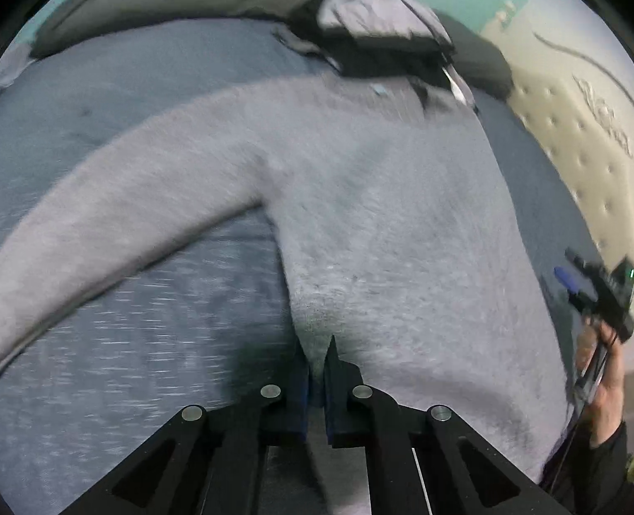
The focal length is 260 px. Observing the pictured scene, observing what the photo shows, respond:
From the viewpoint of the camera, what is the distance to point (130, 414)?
113 mm

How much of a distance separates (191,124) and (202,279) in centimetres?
16.0

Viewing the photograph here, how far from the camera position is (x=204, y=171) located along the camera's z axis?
7.24 inches

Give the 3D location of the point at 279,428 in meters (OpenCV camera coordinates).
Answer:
(-0.011, 0.048, 0.060)

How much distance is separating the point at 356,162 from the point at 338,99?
13.4cm

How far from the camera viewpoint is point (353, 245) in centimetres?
19.4

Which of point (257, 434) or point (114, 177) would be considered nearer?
point (257, 434)

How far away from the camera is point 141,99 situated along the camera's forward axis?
0.744ft

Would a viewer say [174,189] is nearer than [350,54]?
Yes

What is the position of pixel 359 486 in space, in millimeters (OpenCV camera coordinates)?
(28, 145, 113)

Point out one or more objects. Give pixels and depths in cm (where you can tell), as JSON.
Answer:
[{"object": "gray sweater", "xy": [379, 223], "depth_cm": 21.2}, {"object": "tufted headboard", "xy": [579, 156]}, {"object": "sleeve", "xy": [106, 223], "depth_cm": 14.1}]

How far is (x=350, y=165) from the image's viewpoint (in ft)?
0.79

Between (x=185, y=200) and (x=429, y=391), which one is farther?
(x=185, y=200)

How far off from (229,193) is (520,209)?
0.53m

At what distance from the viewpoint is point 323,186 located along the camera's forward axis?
21.5 cm

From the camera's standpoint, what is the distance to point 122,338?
136mm

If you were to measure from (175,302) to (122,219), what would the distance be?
76mm

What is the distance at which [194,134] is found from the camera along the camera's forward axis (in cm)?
20.7
